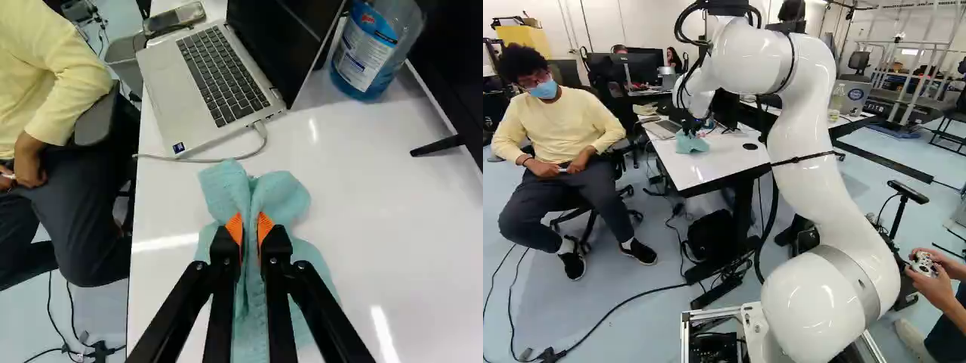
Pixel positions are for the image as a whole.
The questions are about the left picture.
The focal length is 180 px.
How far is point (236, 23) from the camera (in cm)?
39.3
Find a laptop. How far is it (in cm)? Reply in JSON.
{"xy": [167, 88], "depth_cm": 35.9}
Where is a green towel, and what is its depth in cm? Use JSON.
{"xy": [283, 196], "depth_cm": 22.5}
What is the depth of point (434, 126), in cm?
29.3
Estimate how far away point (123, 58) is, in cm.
114.1
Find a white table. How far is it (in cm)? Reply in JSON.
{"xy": [392, 219], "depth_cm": 24.7}
